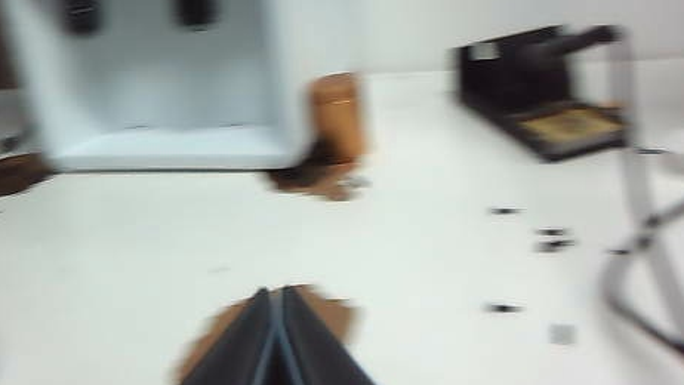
(1) How big is the short brown cylinder along its longest side?
Solution: 75mm
(2) How wide is the short brown cylinder, so I know how far to open the claw?
Solution: 38mm
(3) Quick one: depth of the short brown cylinder?
Solution: 546mm
